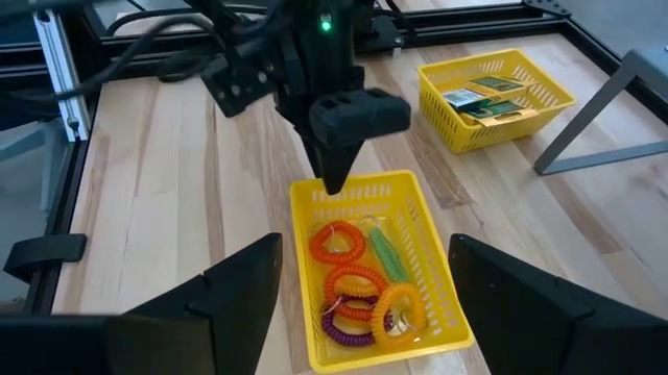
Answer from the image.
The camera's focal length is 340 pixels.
Please report the distance between the lens and the point at [222, 273]. Answer: 7.4 centimetres
Quick one: depth of the point at [218, 113]? Answer: 42.4 centimetres
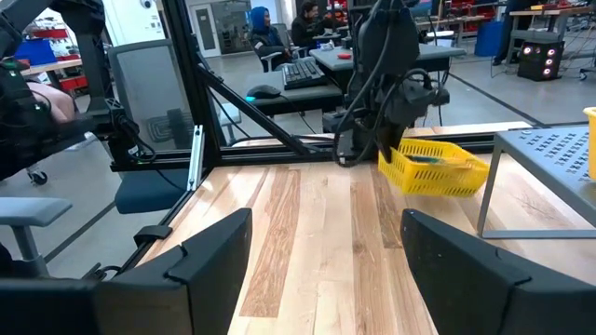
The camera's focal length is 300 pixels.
Please report the distance between the lens and the point at [450, 25]. Answer: 538.9 centimetres
Quick one: depth of the point at [423, 222]? Answer: 9.0 centimetres
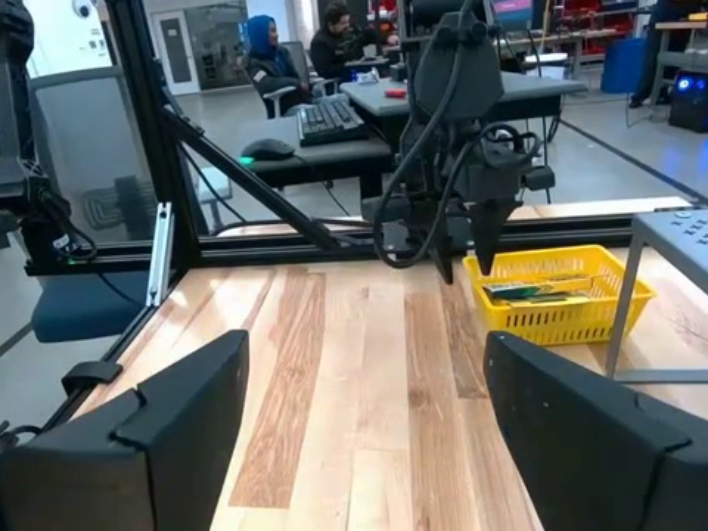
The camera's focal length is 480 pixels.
Please report the distance between the lens and the point at [16, 207]. Answer: 68.4 centimetres
Quick one: depth of the point at [661, 121]? Answer: 471.0 centimetres
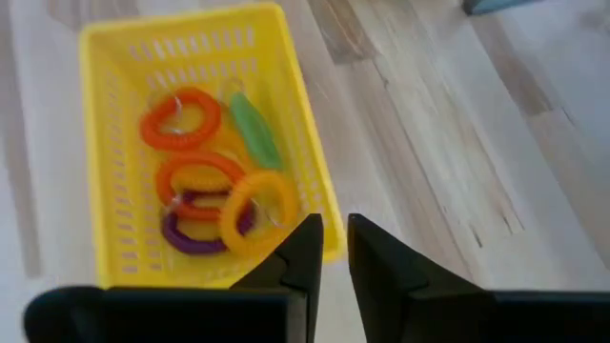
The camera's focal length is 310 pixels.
Please report the distance between the lens and the point at [587, 139]. Answer: 24.5 centimetres
Quick one: depth of the point at [396, 205]? Answer: 21.6 centimetres
